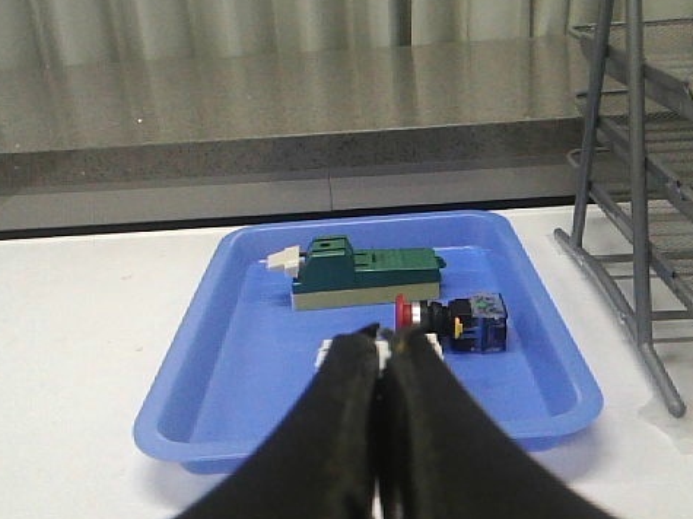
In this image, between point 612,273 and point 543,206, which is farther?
point 543,206

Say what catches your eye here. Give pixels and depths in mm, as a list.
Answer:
- button [453,321]: 495 mm
- blue tray [247,362]: 516 mm

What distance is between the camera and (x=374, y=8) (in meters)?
1.19

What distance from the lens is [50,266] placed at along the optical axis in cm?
71.1

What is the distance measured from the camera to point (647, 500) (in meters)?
0.37

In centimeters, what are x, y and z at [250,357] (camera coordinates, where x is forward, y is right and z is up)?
(52.2, -6.9, -7.0)

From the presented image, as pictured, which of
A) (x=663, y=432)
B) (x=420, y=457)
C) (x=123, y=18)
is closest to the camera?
(x=420, y=457)

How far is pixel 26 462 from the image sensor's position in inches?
17.56

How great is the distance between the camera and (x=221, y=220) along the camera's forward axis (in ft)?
2.56

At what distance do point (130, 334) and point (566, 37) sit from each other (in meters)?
0.90

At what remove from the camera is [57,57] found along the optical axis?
1263 millimetres

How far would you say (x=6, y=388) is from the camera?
0.52 meters

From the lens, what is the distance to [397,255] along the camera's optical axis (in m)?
0.58

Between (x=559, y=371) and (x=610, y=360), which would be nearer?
(x=559, y=371)

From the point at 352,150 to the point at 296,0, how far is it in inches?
22.28

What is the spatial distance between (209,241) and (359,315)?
233mm

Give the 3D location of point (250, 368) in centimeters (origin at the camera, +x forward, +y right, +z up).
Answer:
(50.8, -6.7, -7.5)

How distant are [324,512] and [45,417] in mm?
464
